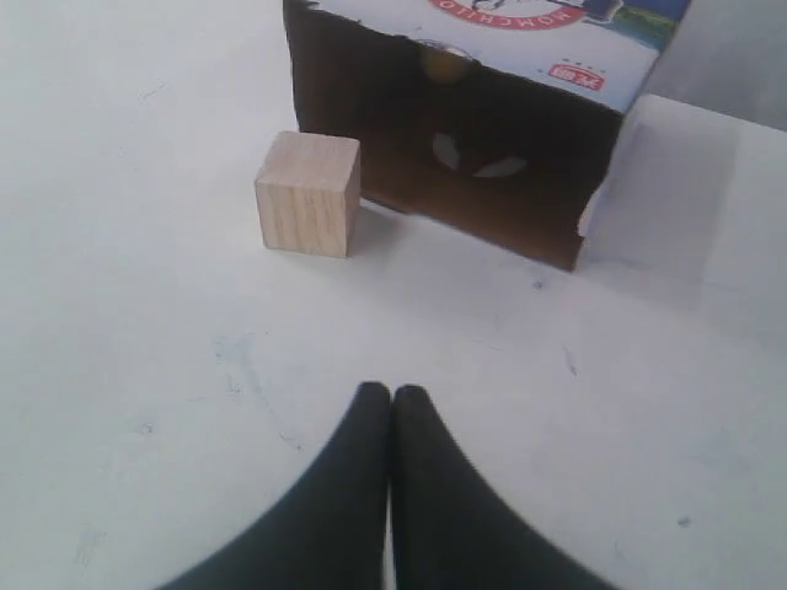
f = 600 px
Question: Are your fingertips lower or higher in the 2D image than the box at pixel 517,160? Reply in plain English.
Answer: The fingertips are lower in the 2D image.

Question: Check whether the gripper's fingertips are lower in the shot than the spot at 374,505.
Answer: No.

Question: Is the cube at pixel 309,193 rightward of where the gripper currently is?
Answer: no

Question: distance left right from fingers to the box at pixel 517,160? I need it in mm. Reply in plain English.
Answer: Compared with the fingertips, the box at pixel 517,160 sits off to the side by 109 millimetres to the right.

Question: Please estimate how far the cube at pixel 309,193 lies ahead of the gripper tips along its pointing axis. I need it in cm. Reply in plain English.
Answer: To be level with the cube at pixel 309,193, the gripper must still advance 28.1 centimetres.

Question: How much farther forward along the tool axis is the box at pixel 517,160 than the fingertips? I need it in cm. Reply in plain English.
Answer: The forward offset of the box at pixel 517,160 from the gripper's fingertips along the gripper's pointing direction is 40.3 centimetres.

